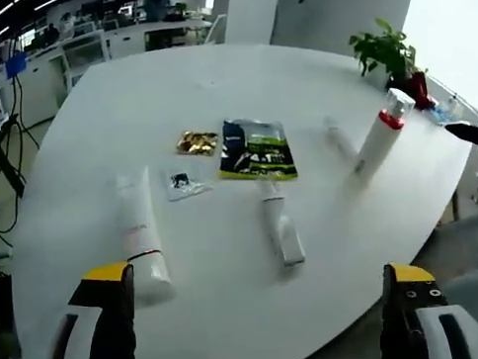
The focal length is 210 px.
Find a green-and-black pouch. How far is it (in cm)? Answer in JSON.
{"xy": [256, 149], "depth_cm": 35.0}
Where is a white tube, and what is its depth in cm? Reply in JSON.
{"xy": [137, 228], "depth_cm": 19.3}
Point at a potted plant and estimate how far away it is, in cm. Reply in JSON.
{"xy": [388, 52], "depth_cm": 70.5}
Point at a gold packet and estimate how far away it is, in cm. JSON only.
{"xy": [198, 140], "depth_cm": 35.0}
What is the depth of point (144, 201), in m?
0.229
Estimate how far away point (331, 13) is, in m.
2.177
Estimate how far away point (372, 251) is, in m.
0.240
